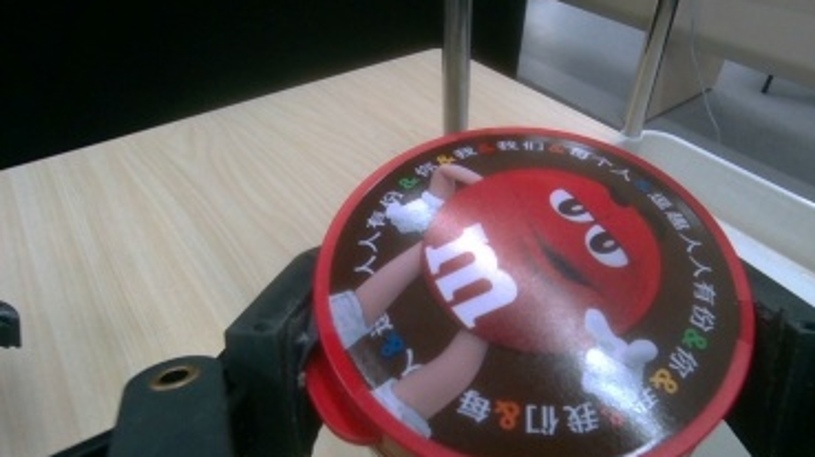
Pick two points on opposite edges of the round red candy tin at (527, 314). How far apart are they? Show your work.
Real size ≈ 6.7 cm
Edges: (316, 314), (752, 314)
Size in pixels = 752 − 316 = 436 px
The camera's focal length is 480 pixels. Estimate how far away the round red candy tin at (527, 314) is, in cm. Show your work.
Depth = focal length × real size / size in pixels = 480 × 6.7 / 436 = 7.4 cm
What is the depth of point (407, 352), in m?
0.069
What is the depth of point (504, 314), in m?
0.072
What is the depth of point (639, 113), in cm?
33.4
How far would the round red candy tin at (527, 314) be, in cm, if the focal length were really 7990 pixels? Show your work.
Depth = focal length × real size / size in pixels = 7990 × 6.7 / 436 = 122.8 cm
